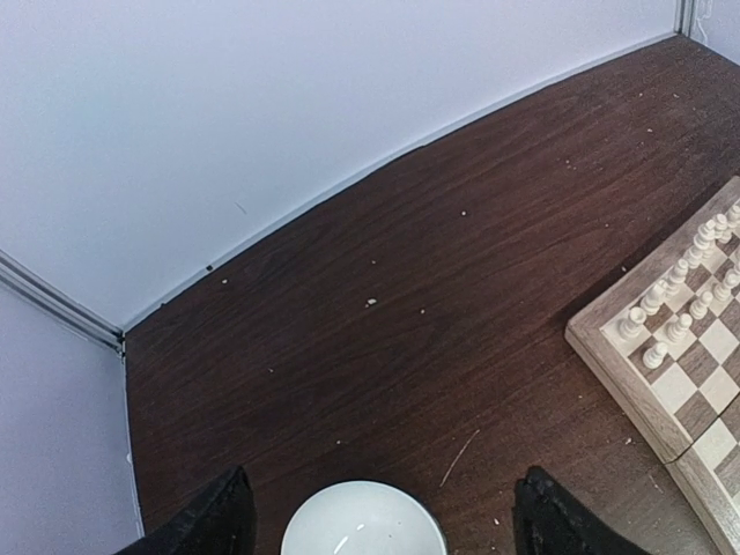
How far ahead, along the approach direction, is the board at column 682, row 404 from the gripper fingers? Around 109 mm
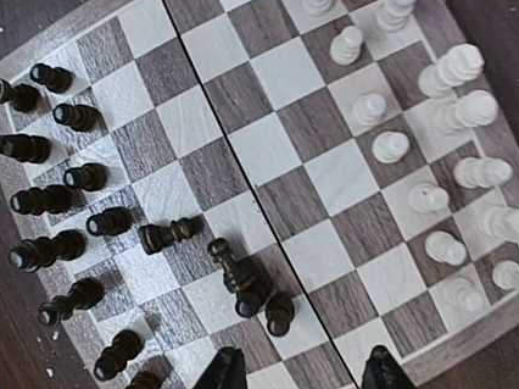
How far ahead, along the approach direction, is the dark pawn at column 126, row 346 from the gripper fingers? Around 68 mm
